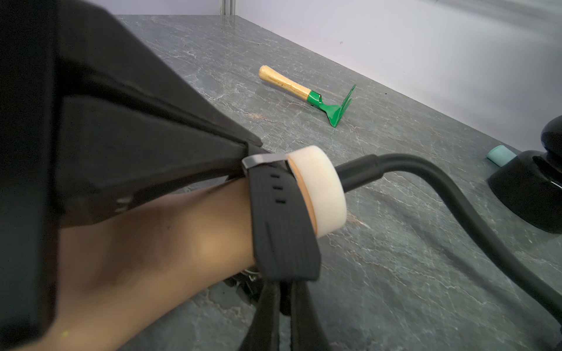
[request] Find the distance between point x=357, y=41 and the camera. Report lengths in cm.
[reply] about 47.7 cm
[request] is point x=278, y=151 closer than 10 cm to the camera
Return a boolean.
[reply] false
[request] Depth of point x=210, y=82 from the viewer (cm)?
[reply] about 30.3 cm
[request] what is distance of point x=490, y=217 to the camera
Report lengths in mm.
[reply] about 231 mm
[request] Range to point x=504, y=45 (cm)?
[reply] about 35.5 cm
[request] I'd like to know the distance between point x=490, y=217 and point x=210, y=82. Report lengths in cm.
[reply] about 40.6 cm
